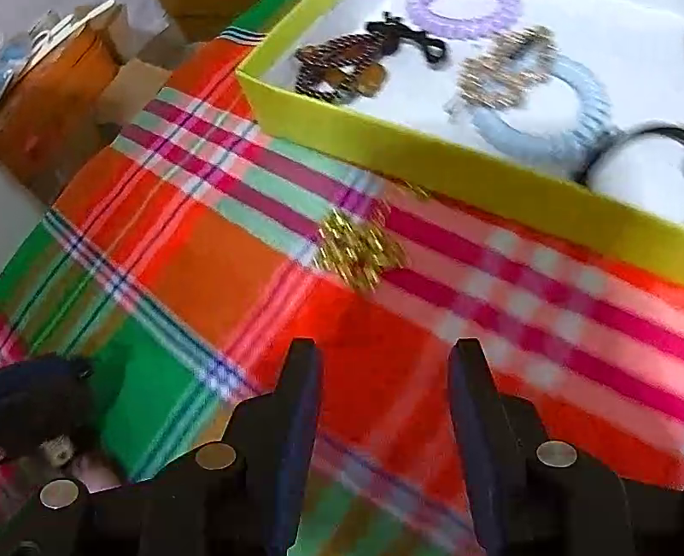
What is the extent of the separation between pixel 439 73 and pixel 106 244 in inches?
6.26

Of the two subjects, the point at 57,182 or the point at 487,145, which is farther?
the point at 57,182

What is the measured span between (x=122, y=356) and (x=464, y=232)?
0.130m

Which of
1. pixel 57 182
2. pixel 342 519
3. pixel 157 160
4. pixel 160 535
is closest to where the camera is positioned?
pixel 160 535

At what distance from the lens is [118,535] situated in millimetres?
70

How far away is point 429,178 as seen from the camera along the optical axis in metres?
0.172

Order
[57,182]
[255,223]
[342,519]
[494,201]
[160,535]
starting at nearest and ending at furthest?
[160,535]
[342,519]
[494,201]
[255,223]
[57,182]

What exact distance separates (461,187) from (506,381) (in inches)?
2.50

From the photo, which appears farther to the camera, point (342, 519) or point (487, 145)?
point (487, 145)

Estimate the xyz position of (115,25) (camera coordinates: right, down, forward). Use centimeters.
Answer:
(-39.8, -42.0, 76.6)

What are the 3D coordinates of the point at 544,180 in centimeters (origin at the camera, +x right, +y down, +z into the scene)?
(5.6, -2.6, 13.5)

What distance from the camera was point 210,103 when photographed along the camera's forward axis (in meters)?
0.234

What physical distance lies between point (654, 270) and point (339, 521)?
0.119 meters

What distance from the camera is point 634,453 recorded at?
123 mm

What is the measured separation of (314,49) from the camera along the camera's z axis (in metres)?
0.210

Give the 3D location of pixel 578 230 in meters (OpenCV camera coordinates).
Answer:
(0.071, -0.013, 0.147)

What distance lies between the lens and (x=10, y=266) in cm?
22.1

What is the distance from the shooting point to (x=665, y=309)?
5.44 inches

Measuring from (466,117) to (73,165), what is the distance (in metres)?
0.675

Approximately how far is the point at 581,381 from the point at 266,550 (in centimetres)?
10.5

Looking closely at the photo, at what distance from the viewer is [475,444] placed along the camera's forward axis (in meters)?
0.088

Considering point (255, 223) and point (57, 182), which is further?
point (57, 182)

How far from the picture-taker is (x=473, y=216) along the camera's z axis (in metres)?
0.172
